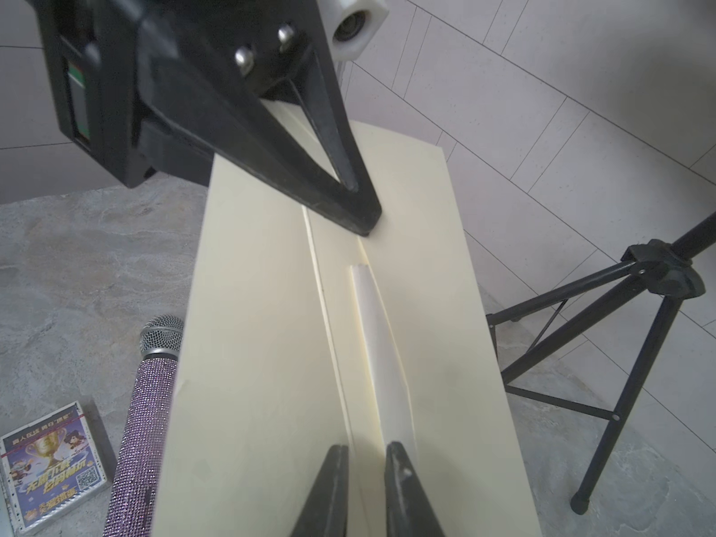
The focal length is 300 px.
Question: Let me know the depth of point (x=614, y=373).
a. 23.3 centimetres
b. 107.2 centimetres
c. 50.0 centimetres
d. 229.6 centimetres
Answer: c

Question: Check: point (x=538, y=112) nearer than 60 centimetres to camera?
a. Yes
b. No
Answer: a

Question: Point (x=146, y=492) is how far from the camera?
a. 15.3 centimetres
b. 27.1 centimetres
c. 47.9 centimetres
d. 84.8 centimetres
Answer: b

